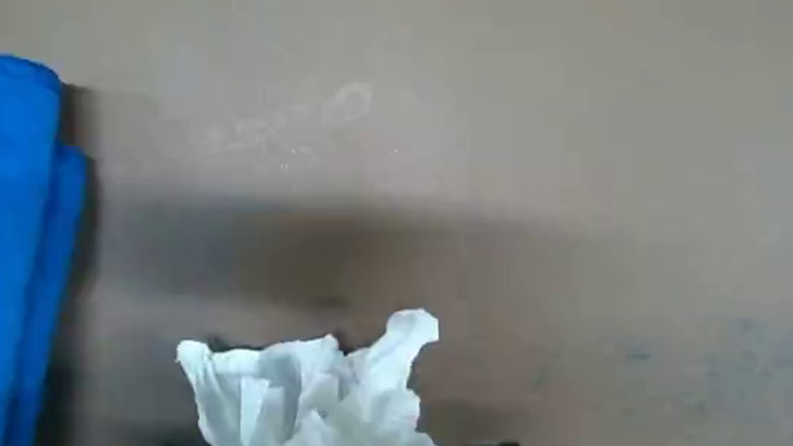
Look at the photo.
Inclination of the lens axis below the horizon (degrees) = 84
